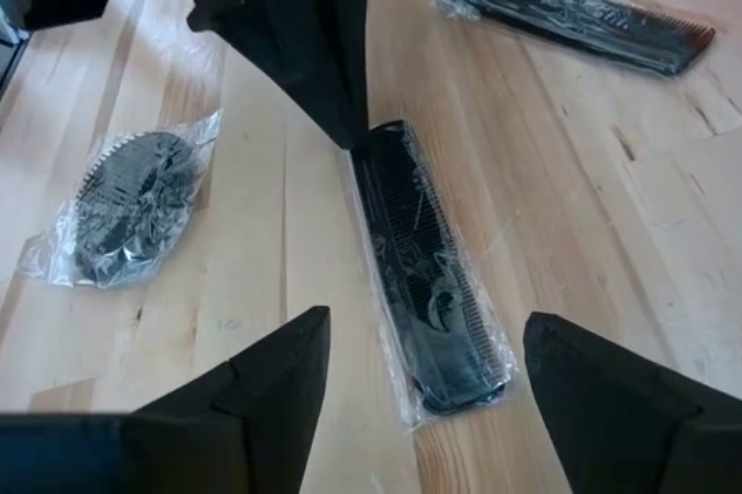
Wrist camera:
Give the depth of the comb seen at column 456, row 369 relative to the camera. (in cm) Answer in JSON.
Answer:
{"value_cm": 14.2}
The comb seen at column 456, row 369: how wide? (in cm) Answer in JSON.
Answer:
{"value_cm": 3.0}
